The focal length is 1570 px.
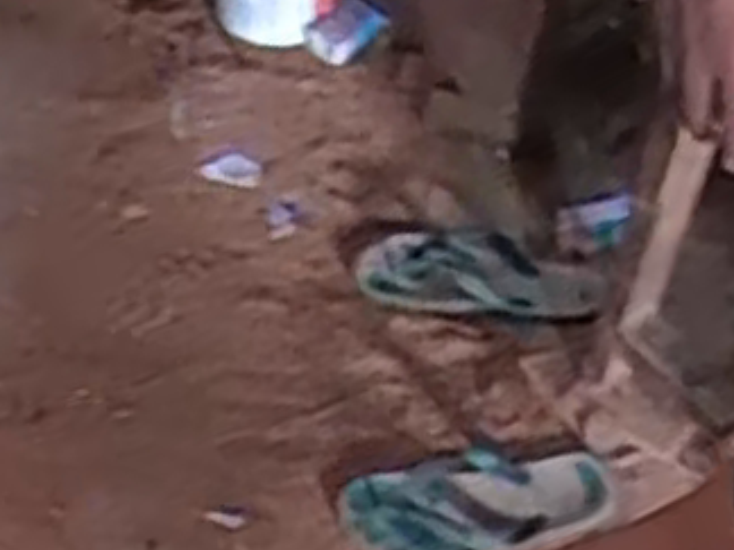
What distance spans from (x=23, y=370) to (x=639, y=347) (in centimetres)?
64.8

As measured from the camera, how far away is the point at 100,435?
5.324 feet

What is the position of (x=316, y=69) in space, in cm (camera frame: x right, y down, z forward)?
(-6.0, -24.2, 185.1)

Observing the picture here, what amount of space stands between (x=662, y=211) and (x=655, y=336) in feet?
0.62

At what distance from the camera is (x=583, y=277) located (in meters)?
1.66

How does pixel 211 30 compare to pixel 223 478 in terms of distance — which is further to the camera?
pixel 211 30

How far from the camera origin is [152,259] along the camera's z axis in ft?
5.71

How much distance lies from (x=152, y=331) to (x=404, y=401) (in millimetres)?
288

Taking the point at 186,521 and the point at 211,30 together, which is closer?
the point at 186,521

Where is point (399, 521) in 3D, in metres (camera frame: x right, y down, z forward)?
(0.031, 0.238, 1.523)

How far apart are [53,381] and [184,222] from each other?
239 mm

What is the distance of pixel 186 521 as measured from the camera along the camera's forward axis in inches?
61.43

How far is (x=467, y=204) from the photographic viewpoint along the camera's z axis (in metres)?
1.78

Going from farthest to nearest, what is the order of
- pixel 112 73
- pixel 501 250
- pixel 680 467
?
1. pixel 112 73
2. pixel 501 250
3. pixel 680 467

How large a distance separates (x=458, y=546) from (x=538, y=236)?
1.200 feet

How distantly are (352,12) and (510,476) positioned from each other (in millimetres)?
571

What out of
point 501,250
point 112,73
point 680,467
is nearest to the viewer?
point 680,467

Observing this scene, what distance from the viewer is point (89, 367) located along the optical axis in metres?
1.67

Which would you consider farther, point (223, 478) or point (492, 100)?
point (492, 100)

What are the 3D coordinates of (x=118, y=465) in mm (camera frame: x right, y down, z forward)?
(-255, 196, 1605)

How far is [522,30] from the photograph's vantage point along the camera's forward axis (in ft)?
5.82

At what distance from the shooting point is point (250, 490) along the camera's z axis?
157.3 centimetres

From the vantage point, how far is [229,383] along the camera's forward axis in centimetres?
166.7
